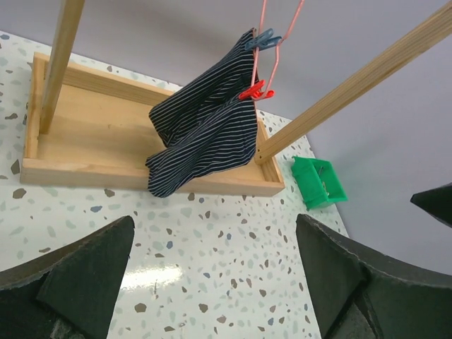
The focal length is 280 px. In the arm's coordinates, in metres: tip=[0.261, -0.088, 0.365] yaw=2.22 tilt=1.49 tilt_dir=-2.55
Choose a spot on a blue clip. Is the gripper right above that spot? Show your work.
Blue clip: pixel (263, 41)
Going straight down, the gripper lands at: (79, 310)
Error right in the picture ≈ 0.086 m
Error up in the picture ≈ 0.307 m
Picture right, in the arm's axes = (cos(yaw), sin(yaw)) = (cos(2.22), sin(2.22)) = (-0.605, 0.797)
Picture up, in the arm's axes = (-sin(yaw), cos(yaw)) = (-0.797, -0.605)
Move = error right · picture right + error up · picture up = 0.086 · (-0.605, 0.797) + 0.307 · (-0.797, -0.605) = (-0.297, -0.117) m
New position = tip + move = (0.261, -0.088) + (-0.297, -0.117) = (-0.036, -0.205) m
Length of the move = √((-0.297)² + (-0.117)²) = 0.319 m
Lined up (within 0.02 m)? 0.319 ≥ 0.02, so no
